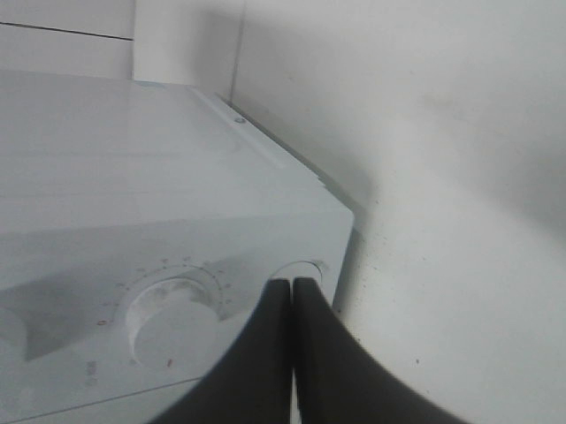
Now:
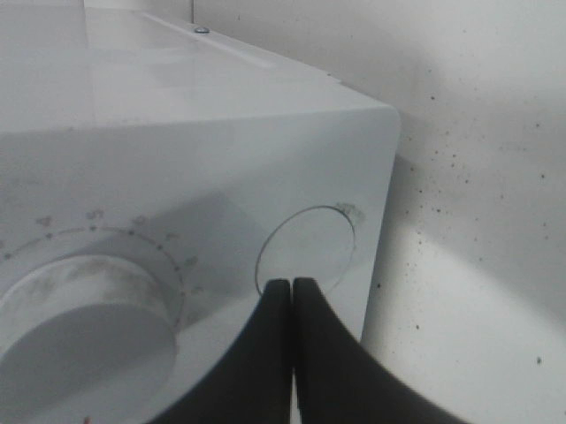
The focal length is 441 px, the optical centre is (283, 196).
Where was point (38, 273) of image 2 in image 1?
[157, 285]
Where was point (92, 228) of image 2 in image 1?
[184, 265]
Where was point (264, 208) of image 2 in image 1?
[271, 260]
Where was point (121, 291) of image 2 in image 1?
[197, 298]
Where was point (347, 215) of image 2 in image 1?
[318, 266]
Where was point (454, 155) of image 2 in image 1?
[385, 237]
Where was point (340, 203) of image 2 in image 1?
[315, 260]
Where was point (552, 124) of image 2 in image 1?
[429, 232]
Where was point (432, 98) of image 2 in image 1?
[377, 202]
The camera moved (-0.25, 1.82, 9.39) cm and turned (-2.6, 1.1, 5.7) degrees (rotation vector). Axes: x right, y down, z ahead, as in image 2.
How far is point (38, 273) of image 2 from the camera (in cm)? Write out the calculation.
Same point in image 1: (157, 285)
Lens distortion: small
Corrected for the turn = (157, 285) rotated by (2.6, -1.1, -5.7) degrees = (157, 277)
Disparity in x = 157 - 38 = 119 px
Pixels from centre = 157 - 283 = -126 px
Depth = (focal length * move right - pixels from centre * move ahead) / disparity = (441 * (-0.25) - (-126) * 9.39) / 119 = (-110.25 - (-1183.14)) / 119 = 1072.89 / 119 = 9.0 cm
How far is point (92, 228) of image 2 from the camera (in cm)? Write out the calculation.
Same point in image 1: (184, 265)
Lens distortion: small
Corrected for the turn = (184, 265) rotated by (2.6, -1.1, -5.7) degrees = (182, 255)
Disparity in x = 182 - 92 = 90 px
Pixels from centre = 182 - 283 = -101 px
Depth = (focal length * move right - pixels from centre * move ahead) / disparity = (441 * (-0.25) - (-101) * 9.39) / 90 = (-110.25 - (-948.39)) / 90 = 838.14 / 90 = 9.3 cm
